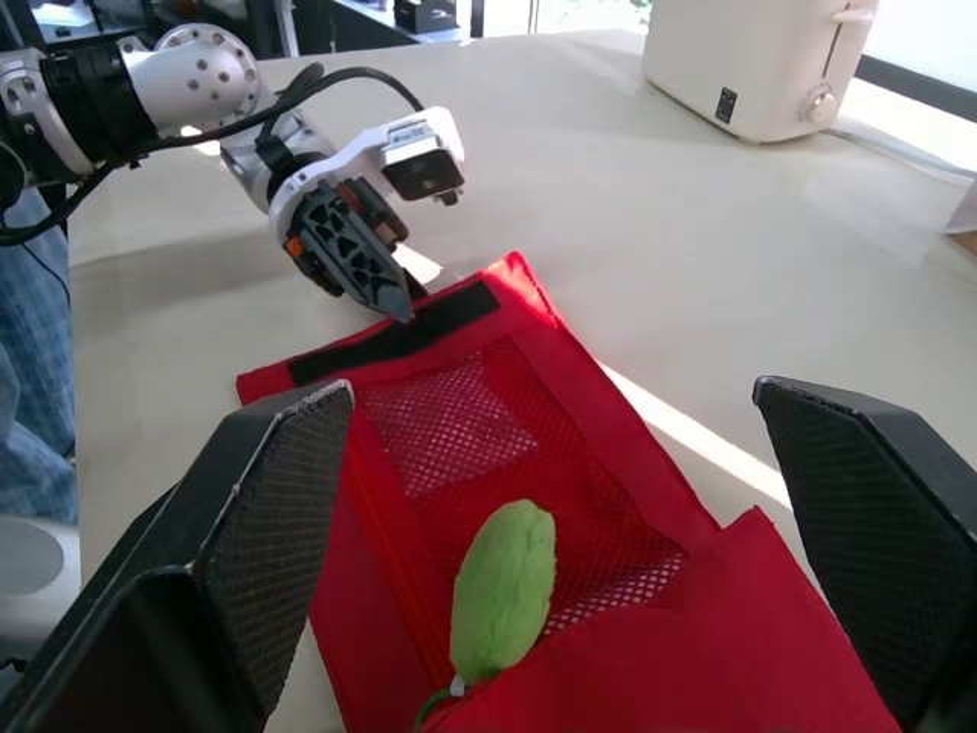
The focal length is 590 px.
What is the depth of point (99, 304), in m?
0.374
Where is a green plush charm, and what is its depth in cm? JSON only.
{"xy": [504, 584], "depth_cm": 18.7}
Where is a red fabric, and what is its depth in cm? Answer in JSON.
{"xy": [638, 550], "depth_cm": 25.0}
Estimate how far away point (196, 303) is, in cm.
37.4
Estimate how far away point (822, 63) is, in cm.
50.6
